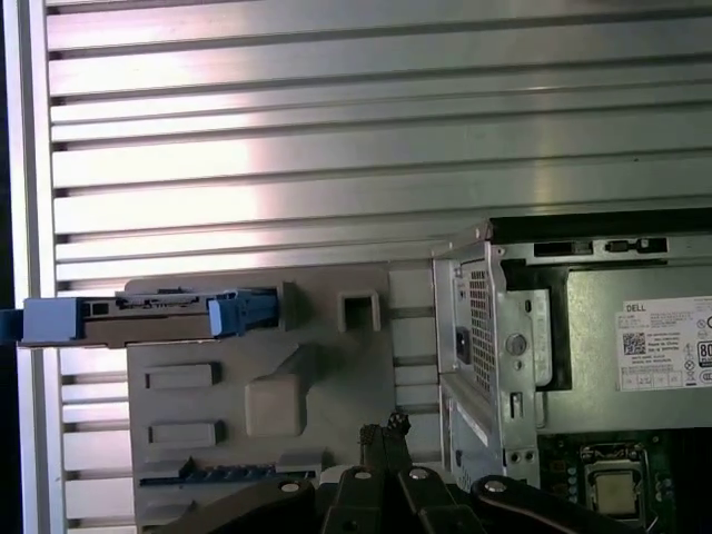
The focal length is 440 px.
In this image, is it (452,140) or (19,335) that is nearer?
(19,335)

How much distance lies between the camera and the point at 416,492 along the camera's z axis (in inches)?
4.05

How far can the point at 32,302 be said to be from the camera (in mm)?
209

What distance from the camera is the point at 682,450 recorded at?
33.8 centimetres

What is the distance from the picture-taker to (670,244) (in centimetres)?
19.6

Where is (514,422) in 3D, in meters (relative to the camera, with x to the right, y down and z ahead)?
(0.069, 0.066, 0.192)

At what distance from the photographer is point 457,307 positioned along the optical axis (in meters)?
0.340

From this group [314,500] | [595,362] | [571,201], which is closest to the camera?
[314,500]

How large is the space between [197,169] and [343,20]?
17.6 centimetres

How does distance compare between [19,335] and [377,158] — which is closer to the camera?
[19,335]

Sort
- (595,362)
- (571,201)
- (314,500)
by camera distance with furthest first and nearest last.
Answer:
(571,201) → (595,362) → (314,500)

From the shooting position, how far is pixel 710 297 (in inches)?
8.04

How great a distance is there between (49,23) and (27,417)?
0.337 meters

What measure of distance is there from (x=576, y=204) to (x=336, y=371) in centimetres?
24.2

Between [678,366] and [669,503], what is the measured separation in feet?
0.694

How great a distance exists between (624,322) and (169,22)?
407mm

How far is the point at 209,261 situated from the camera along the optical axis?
36.7 centimetres

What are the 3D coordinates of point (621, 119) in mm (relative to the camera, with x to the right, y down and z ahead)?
(223, -128, 366)

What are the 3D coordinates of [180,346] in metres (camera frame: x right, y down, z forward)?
(-0.142, 0.061, 0.356)

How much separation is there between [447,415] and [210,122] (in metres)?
0.305

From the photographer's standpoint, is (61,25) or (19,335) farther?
(61,25)

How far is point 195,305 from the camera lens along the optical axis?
0.212 meters

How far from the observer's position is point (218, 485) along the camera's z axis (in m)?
0.349
